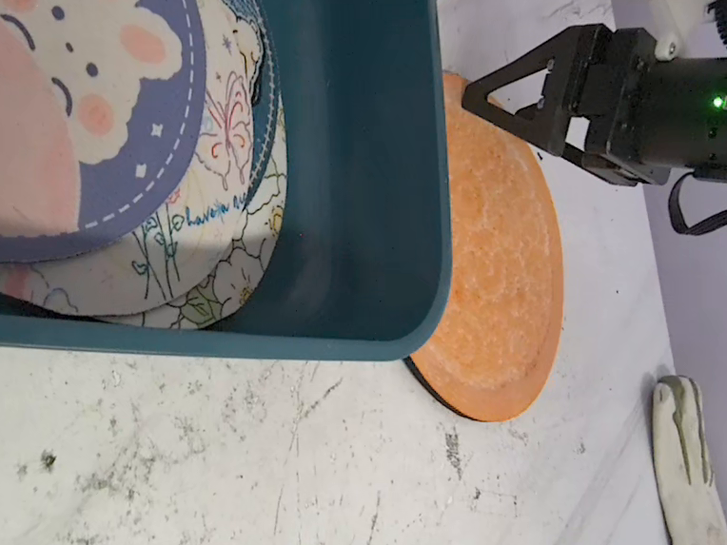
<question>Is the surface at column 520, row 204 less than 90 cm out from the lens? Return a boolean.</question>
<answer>True</answer>
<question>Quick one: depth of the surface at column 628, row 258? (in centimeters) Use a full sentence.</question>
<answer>The surface at column 628, row 258 has a depth from the camera of 63.6 cm.</answer>
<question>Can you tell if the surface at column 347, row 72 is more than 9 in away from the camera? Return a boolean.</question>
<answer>True</answer>
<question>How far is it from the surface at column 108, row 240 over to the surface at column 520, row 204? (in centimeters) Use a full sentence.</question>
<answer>The segment joining the surface at column 108, row 240 and the surface at column 520, row 204 has a length of 34.3 cm.</answer>
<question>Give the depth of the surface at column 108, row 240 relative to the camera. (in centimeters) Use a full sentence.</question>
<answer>The surface at column 108, row 240 lies at roughly 22.8 cm from the camera.</answer>
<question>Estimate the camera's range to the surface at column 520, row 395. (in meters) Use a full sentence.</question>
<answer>The depth of the surface at column 520, row 395 is 0.465 m.</answer>
